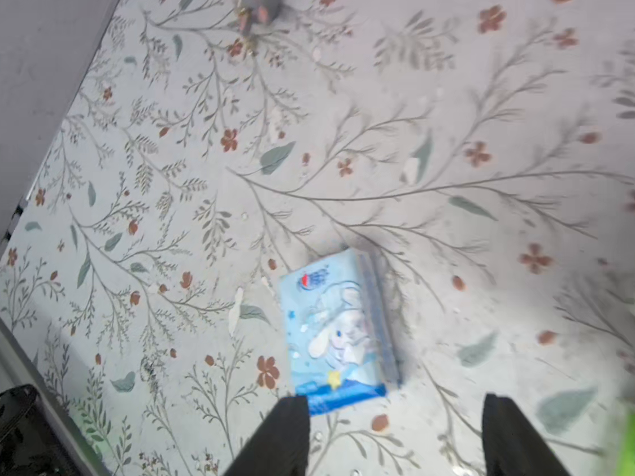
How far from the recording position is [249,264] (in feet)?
0.933

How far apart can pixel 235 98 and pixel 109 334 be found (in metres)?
0.206

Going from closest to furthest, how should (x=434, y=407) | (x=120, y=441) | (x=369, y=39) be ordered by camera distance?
(x=434, y=407) → (x=369, y=39) → (x=120, y=441)

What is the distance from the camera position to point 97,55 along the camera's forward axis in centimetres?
43.6

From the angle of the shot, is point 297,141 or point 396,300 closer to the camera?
point 396,300

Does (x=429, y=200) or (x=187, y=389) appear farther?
(x=187, y=389)

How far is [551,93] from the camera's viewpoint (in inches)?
7.15

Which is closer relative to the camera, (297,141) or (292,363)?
(292,363)

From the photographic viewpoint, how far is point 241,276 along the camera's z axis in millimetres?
287

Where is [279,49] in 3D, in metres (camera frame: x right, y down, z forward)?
(-0.027, -0.138, 0.297)

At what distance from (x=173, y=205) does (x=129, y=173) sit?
0.070 meters

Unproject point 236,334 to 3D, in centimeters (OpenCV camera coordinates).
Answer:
(-5.1, 6.0, 28.2)

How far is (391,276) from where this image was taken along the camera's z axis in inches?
8.79

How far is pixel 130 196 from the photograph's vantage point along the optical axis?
1.214ft

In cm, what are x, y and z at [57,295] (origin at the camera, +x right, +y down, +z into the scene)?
(-22.8, 4.6, 40.4)

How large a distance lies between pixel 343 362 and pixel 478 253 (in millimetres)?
90

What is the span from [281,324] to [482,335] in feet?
0.426

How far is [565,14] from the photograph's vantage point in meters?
0.181

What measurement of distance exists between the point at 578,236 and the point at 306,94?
20.0 cm

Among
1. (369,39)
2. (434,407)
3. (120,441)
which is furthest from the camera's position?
(120,441)

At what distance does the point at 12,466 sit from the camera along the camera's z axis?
0.375 meters

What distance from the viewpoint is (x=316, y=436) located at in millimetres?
238

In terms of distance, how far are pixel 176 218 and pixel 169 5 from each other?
0.201 m
